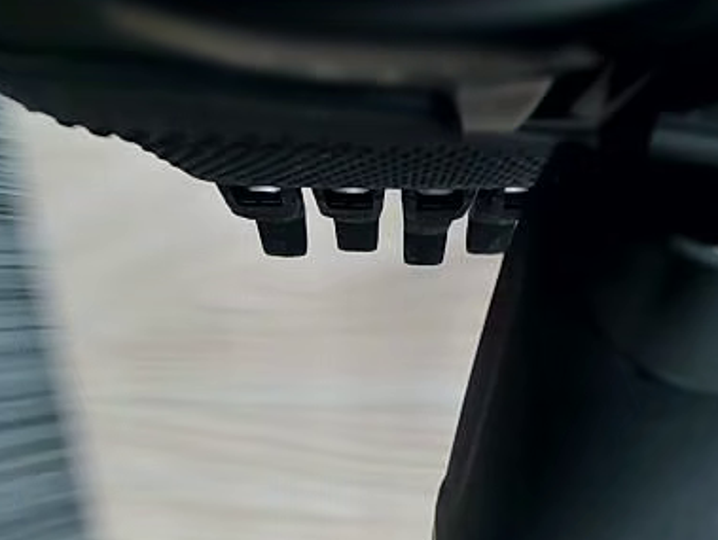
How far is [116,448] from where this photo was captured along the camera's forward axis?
524mm

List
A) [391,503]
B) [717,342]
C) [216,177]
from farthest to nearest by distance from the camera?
1. [391,503]
2. [216,177]
3. [717,342]

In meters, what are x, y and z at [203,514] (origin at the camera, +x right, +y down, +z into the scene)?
(-0.128, 0.200, 0.451)

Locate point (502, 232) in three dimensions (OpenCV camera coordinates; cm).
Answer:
(3.1, -0.8, 12.0)

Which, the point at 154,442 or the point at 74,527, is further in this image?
the point at 74,527

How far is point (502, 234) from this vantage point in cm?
12.1

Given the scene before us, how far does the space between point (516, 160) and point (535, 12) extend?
2.1 centimetres

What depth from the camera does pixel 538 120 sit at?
54mm

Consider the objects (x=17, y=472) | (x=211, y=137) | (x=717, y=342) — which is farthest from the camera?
(x=17, y=472)

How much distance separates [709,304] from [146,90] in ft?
0.173

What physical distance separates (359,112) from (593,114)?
2.2 centimetres

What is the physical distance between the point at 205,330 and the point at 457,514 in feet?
1.325

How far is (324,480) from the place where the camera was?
1.223ft

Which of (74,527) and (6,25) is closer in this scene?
(6,25)

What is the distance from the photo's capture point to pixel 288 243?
0.171 meters

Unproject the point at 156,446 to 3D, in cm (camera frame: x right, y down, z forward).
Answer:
(-17.5, 15.3, 48.6)

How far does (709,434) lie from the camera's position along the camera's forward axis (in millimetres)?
45

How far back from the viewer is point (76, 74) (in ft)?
0.183

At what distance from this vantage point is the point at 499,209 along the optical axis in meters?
0.109

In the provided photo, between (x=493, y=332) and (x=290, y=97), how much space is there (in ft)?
0.102

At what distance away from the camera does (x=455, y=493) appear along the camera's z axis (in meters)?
0.064

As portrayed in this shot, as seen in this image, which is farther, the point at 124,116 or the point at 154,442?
the point at 154,442
